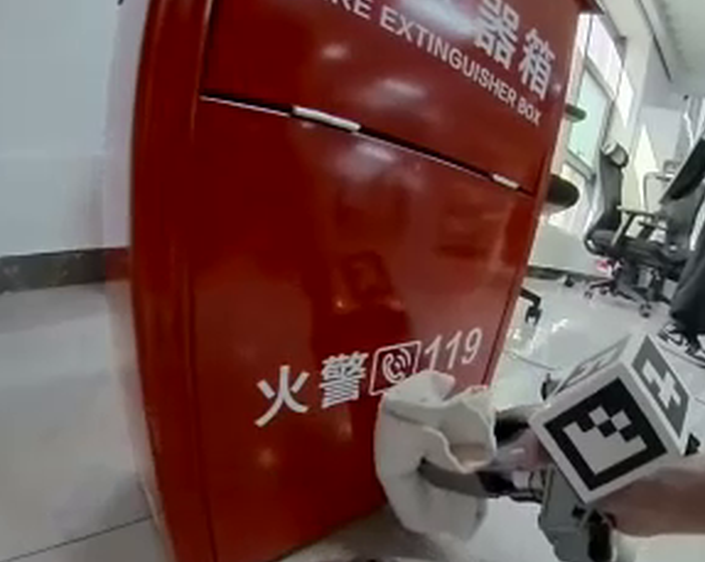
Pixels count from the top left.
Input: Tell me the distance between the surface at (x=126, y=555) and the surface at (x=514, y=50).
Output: approx 48.9cm
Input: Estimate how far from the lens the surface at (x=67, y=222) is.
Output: Its depth is about 86.2cm.
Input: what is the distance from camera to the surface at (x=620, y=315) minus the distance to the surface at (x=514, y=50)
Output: Just about 162.4cm.
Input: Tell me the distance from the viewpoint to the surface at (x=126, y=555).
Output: About 21.9cm from the camera.
